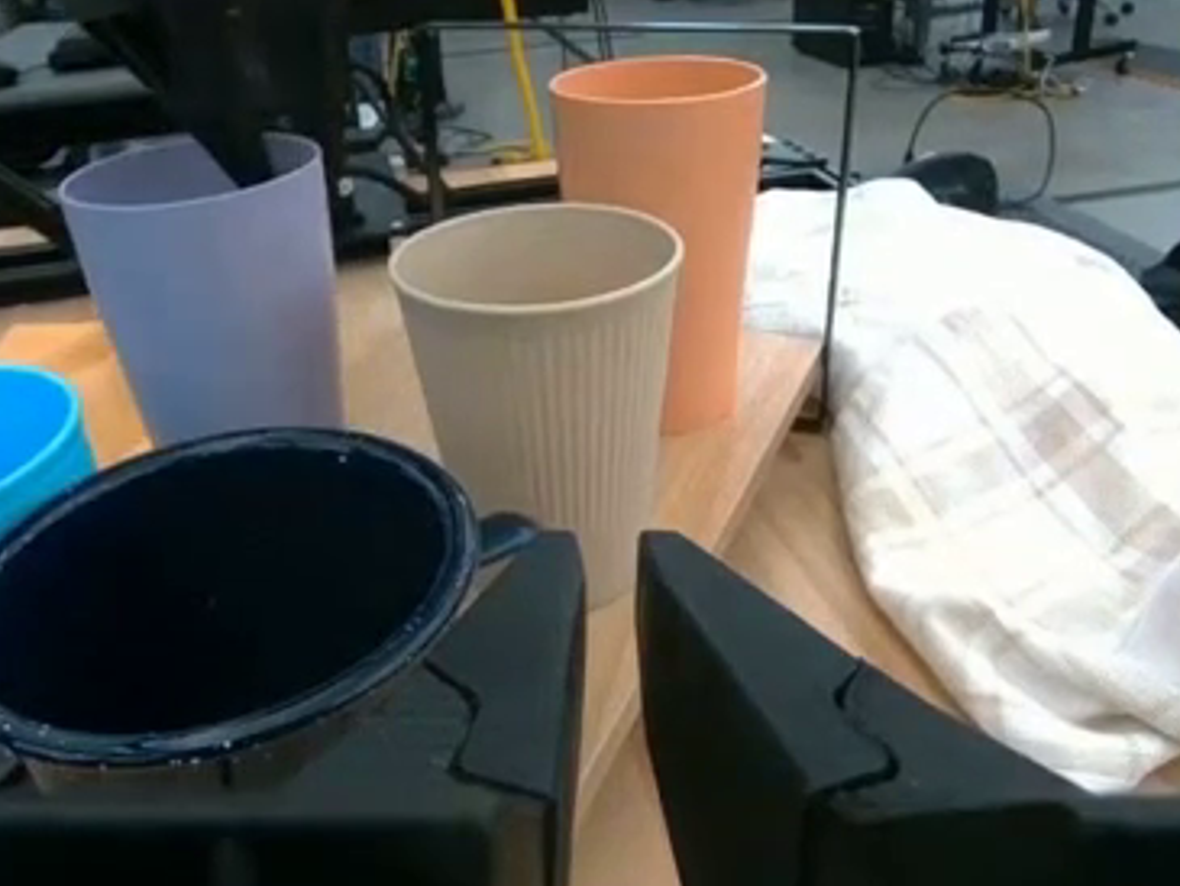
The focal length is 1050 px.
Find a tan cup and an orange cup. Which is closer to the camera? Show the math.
Tan cup: pixel (531, 402), depth ≈ 27.4 cm
Orange cup: pixel (709, 224), depth ≈ 36.1 cm
Comparison: 27.4 < 36.1
Closer: tan cup
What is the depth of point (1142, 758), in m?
0.300
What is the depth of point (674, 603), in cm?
9.2
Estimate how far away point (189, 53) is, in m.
0.294
